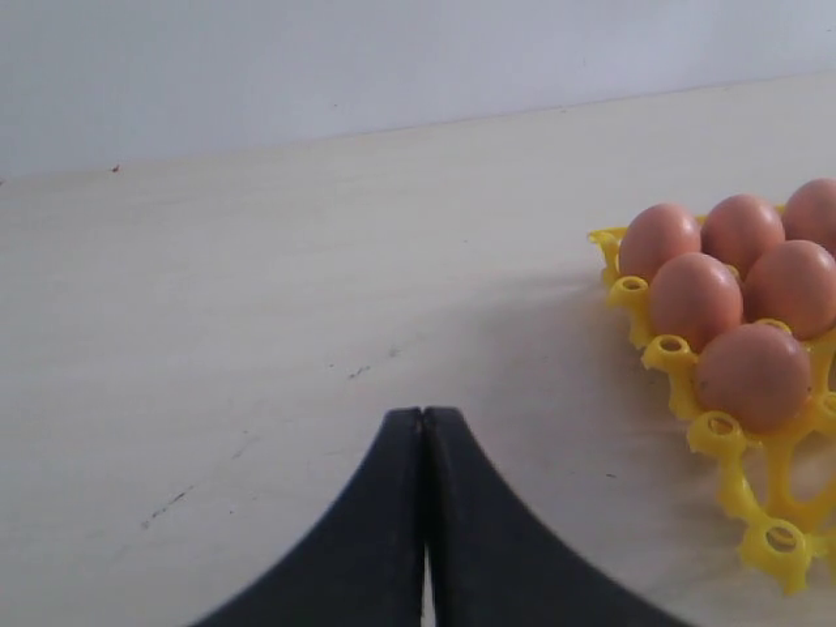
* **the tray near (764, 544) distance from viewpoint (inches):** 9.1
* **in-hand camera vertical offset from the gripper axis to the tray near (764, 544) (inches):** 3.8 down
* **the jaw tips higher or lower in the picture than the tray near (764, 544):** higher
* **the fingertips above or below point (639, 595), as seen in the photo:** above
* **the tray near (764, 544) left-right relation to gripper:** right
